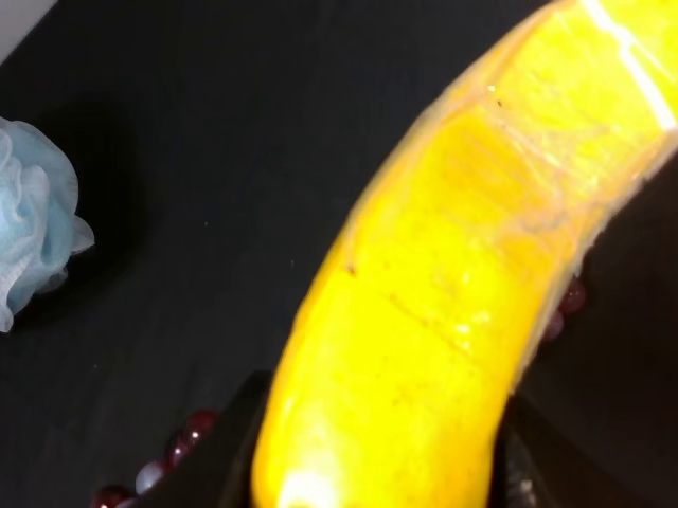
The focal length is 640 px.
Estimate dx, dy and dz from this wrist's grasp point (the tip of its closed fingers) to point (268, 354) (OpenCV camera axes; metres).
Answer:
(-0.039, 0.015, 0.179)

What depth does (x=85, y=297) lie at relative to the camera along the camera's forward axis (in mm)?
326

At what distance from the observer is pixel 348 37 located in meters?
0.36

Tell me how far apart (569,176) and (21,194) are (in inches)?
10.07

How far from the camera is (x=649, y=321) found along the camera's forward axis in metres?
0.30

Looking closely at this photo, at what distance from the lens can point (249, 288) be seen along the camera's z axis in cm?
31.5

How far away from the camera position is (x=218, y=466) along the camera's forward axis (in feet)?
0.25

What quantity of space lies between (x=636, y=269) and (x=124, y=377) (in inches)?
9.83

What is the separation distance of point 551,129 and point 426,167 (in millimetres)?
18

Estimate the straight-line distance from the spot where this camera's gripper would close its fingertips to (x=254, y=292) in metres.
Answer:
0.20

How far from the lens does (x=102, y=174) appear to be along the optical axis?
0.35 meters

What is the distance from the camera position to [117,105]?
1.185 feet

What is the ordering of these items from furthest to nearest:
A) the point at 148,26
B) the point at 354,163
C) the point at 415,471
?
the point at 148,26, the point at 354,163, the point at 415,471

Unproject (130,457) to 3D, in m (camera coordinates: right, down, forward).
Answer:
(-0.098, 0.092, 0.297)

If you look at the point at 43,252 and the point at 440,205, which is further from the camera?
the point at 43,252

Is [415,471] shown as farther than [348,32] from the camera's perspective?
No

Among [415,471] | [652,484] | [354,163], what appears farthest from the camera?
[354,163]

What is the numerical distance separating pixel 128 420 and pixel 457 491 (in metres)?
0.26

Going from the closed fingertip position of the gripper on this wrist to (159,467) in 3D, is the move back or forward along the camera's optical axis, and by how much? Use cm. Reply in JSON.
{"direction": "forward", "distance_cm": 14.1}

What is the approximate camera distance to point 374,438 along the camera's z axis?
0.07 meters

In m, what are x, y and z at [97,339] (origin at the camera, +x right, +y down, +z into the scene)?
(-0.121, 0.040, 0.318)

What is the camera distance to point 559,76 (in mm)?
88

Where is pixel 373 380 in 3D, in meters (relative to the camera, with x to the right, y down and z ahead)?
(0.003, 0.014, 0.074)

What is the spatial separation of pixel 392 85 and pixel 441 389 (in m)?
0.29

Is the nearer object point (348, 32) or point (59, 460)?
point (59, 460)

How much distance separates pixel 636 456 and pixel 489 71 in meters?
0.25

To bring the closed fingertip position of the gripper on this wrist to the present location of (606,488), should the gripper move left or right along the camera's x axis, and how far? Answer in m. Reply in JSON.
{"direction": "right", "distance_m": 0.025}
